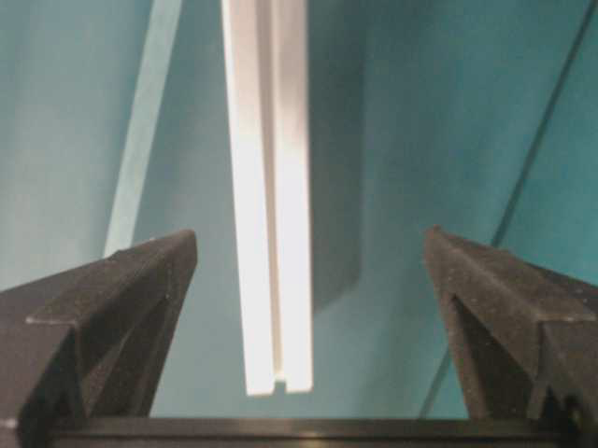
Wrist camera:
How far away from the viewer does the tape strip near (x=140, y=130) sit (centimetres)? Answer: 28.7
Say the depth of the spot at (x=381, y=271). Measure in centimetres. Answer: 32.2
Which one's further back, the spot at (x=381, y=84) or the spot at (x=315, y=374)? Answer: spot at (x=315, y=374)
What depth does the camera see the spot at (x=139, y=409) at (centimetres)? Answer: 13.0
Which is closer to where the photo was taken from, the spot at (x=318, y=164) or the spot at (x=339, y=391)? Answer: spot at (x=318, y=164)
